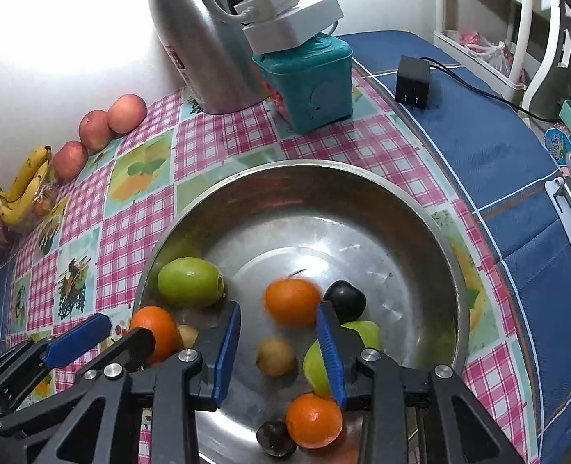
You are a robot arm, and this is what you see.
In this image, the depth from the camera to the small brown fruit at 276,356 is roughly 14cm.
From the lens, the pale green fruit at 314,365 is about 13cm away.
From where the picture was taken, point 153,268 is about 18cm away.
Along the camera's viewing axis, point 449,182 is 19cm out.
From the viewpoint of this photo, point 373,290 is 17cm away.
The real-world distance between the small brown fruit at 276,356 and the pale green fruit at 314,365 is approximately 3cm.
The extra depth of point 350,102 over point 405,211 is 8cm.
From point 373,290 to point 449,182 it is 12cm.
